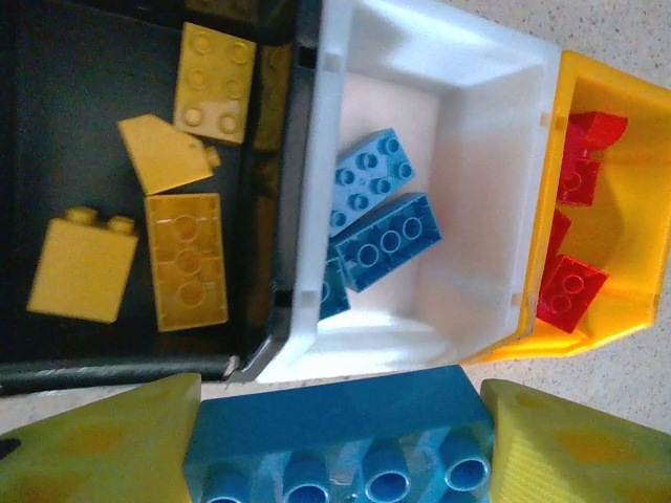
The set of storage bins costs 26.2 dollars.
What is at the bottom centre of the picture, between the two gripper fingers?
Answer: It is a blue plastic toy brick with round studs.
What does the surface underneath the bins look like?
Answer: It is a pale, speckled surface.
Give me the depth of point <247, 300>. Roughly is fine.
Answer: 181 millimeters
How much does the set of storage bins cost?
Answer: 26.2 dollars
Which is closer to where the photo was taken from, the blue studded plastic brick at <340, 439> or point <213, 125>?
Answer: the blue studded plastic brick at <340, 439>
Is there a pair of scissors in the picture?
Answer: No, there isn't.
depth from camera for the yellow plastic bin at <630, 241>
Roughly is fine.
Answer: 260 millimeters
